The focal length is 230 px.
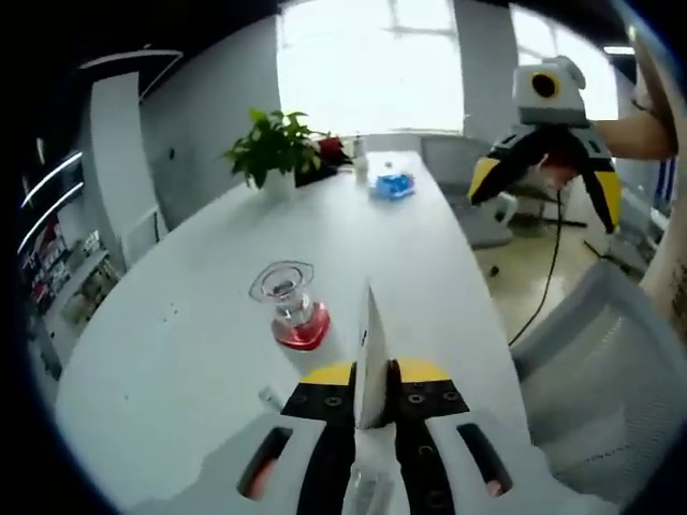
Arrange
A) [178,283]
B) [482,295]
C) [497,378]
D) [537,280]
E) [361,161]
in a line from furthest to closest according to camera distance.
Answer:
1. [537,280]
2. [361,161]
3. [178,283]
4. [482,295]
5. [497,378]

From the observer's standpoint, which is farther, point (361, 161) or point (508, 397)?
point (361, 161)

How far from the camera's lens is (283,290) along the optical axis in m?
0.135

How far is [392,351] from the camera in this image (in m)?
0.270

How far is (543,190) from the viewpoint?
1615mm

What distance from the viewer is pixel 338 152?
1246 millimetres

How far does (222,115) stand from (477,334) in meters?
2.775

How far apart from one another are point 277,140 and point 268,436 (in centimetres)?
87.9

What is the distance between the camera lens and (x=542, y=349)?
19.8 centimetres

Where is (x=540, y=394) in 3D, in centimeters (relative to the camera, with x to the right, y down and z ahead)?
(21.0, 15.7, 17.9)

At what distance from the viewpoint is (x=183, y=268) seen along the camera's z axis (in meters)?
0.480

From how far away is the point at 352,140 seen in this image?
1410 millimetres

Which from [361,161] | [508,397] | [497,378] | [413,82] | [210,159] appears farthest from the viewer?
[210,159]

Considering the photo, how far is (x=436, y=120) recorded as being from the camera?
1737 mm

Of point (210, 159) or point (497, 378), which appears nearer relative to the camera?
point (497, 378)

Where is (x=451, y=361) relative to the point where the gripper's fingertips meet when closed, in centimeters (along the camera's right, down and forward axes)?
(10.7, 6.8, 12.3)

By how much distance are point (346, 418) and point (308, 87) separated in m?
2.386

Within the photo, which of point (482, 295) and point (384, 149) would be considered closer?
point (482, 295)

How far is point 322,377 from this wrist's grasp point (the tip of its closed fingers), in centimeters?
3.6

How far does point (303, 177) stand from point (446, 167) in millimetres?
881

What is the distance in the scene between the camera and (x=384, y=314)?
0.319m

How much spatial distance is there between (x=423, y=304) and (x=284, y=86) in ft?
7.748

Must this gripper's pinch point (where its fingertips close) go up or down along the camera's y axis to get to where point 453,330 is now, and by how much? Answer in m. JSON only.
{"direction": "down", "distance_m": 0.040}

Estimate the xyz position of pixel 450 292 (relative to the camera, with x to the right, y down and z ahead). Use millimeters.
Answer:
(134, 45, 343)

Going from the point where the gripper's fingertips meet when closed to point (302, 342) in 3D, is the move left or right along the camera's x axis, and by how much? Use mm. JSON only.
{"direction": "left", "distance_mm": 40}

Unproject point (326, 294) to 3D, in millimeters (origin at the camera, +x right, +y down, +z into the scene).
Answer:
(-64, 49, 367)

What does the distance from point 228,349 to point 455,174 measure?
1.463 meters
